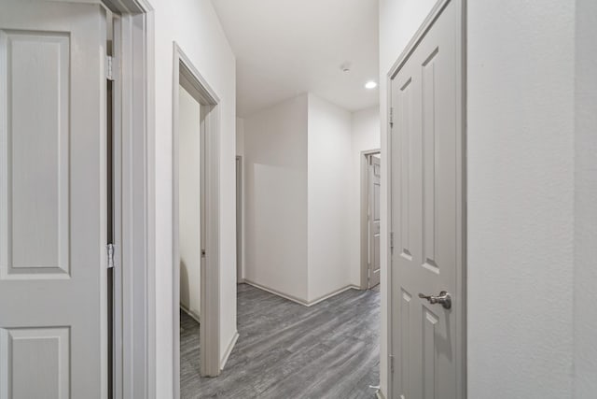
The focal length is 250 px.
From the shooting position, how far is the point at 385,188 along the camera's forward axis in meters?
1.59

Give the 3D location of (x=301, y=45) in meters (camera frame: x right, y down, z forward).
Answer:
(0.03, -1.42, 2.30)

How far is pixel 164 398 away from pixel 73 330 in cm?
53

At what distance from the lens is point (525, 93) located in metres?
0.58

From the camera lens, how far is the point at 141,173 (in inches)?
39.6

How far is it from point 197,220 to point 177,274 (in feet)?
4.91

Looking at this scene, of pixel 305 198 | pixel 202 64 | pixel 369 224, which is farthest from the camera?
pixel 369 224

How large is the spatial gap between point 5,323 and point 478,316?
163 centimetres

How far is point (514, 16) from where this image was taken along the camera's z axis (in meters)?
0.61

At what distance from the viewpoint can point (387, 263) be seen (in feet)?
5.13

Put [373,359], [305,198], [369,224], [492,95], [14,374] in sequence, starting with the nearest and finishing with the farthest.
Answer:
[492,95]
[14,374]
[373,359]
[305,198]
[369,224]

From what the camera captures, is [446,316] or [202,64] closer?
[446,316]

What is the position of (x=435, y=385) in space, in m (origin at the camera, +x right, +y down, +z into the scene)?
(0.58, 0.78, 1.05)

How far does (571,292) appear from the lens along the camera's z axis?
47 cm

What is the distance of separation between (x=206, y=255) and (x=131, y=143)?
1.14 metres

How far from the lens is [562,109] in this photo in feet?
1.59

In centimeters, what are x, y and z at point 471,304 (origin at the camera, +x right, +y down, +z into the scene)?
(56, 34, 80)

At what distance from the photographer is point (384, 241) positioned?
5.29ft

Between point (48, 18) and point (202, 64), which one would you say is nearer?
point (48, 18)

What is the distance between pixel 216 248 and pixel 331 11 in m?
2.00

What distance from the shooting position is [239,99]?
348 cm

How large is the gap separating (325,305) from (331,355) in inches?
43.5

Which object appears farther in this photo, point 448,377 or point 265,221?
point 265,221
